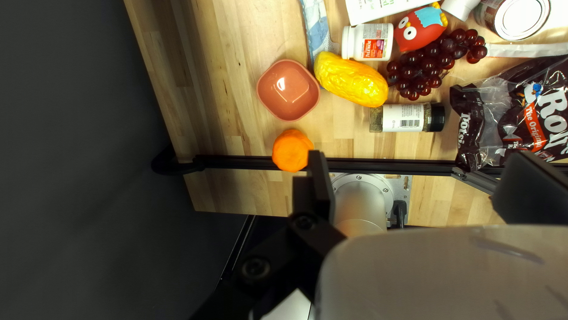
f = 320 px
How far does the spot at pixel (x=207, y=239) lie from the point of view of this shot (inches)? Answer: about 33.4 in
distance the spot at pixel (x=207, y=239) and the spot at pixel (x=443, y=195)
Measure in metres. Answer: about 0.588 m
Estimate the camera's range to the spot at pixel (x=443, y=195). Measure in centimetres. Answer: about 57.7 cm
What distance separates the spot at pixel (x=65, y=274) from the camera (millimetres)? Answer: about 463 mm
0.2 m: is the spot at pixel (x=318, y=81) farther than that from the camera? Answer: yes
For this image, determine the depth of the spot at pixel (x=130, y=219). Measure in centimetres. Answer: about 58.4 cm
